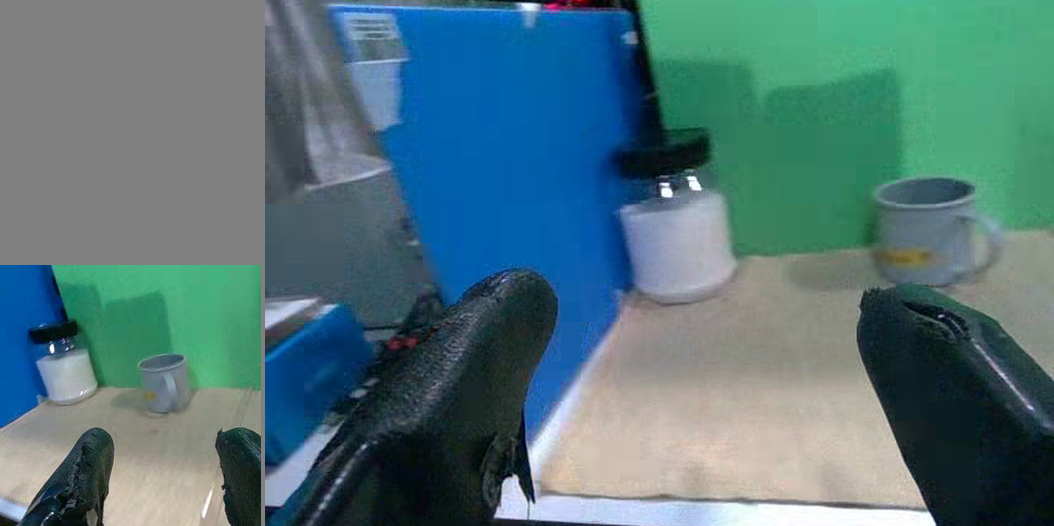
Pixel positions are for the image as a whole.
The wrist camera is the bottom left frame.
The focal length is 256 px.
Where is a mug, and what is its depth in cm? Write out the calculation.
Location: (164, 382)
Edges: (143, 387), (188, 378)
Apparent size = sqrt((188 - 143)^2 + (387 - 378)^2) = 46 px
Physical size: about 7.8 cm
Distance = focal length * physical size / apparent size = 256 * 7.8 / 46 = 43.4 cm
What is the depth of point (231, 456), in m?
0.087
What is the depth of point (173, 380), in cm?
41.0
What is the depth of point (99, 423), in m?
0.455
